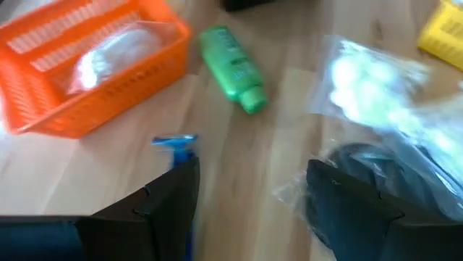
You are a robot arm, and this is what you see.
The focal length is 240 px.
What's the grasp width for the small green plastic bottle at (234, 67) (cm)? Answer: 3.9 centimetres
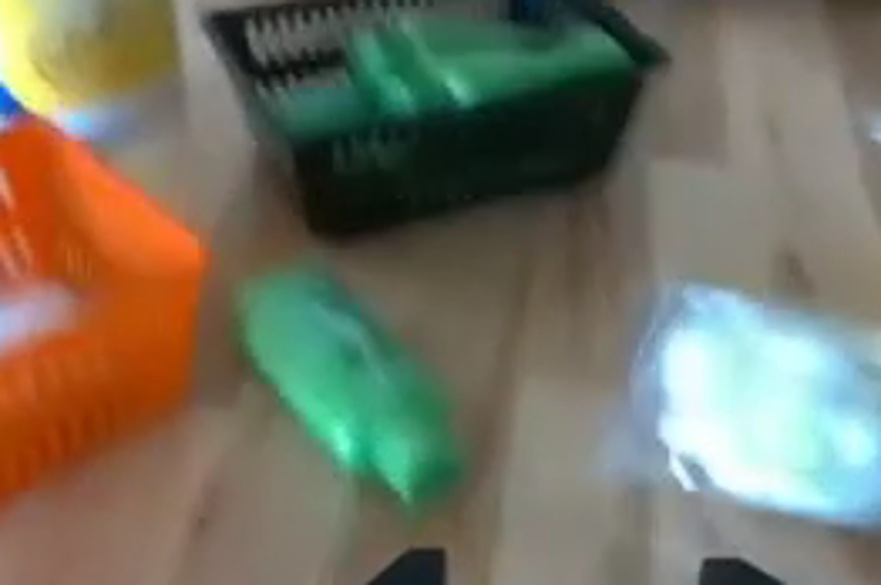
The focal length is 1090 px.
What's the grasp width for the green tube at (351, 388) (cm)? Answer: 4.0 centimetres
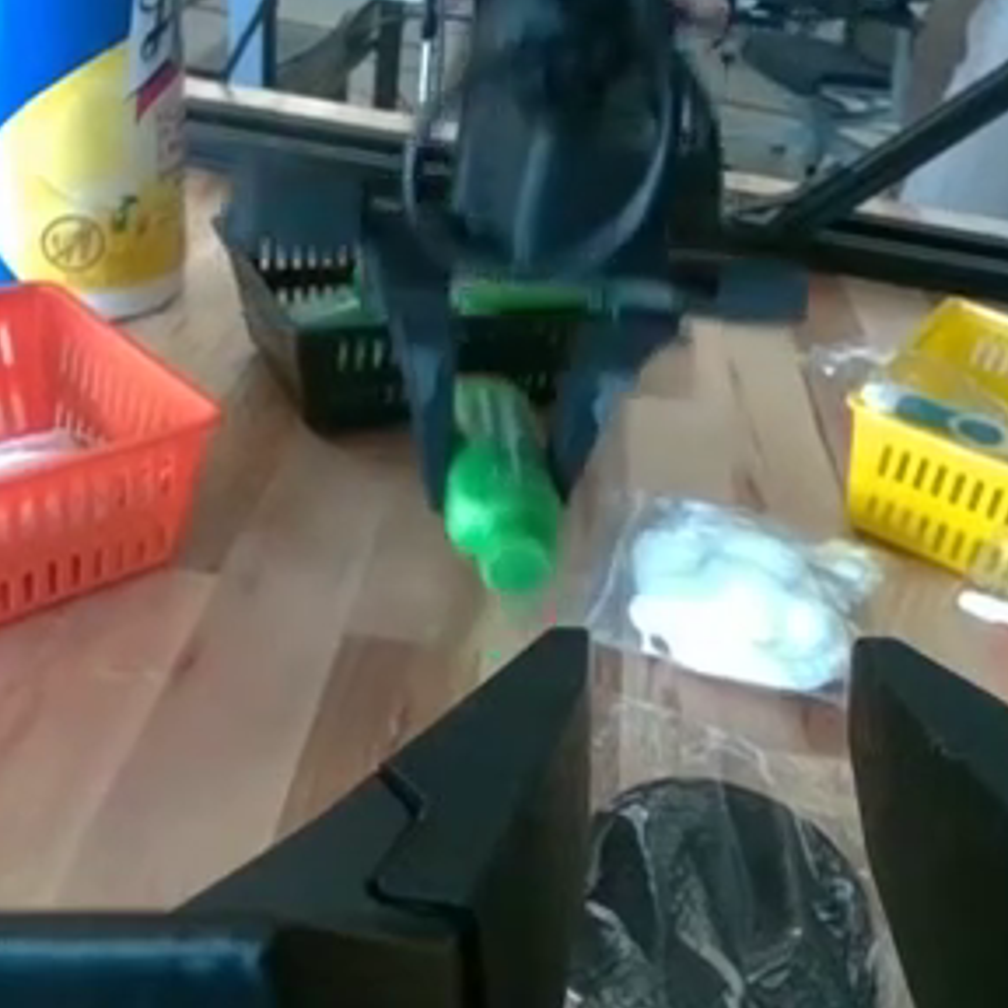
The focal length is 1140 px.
What's the grasp width for the green bottle at (491, 505) (cm)? Answer: 3.5 centimetres
